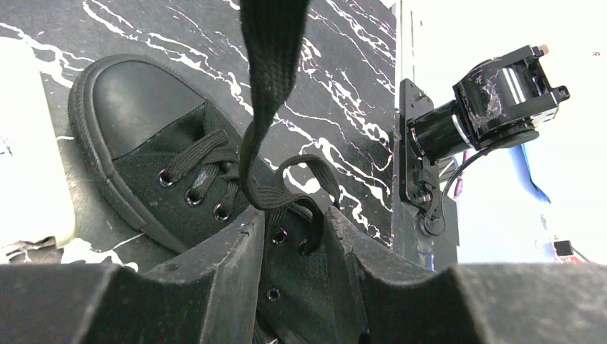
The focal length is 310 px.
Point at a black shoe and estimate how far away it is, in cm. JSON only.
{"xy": [159, 140], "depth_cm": 15.3}
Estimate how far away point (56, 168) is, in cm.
13.9
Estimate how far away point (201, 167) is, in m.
0.161
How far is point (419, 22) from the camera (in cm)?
57.7
